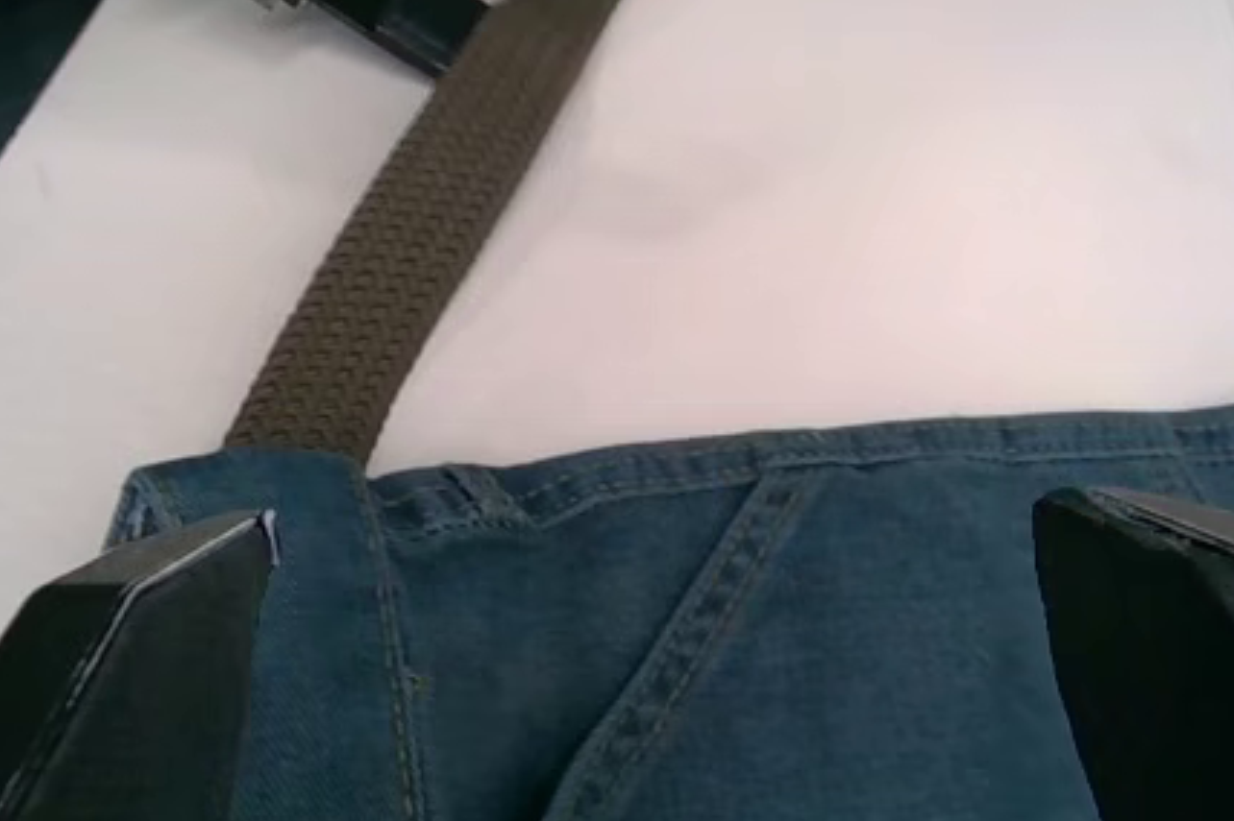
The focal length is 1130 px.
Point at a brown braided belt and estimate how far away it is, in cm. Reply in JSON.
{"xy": [347, 347], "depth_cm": 24.5}
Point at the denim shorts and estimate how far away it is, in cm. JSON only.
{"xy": [661, 813], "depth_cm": 21.1}
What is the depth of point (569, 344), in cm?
28.4
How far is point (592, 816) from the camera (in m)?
0.21
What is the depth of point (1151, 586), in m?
0.08
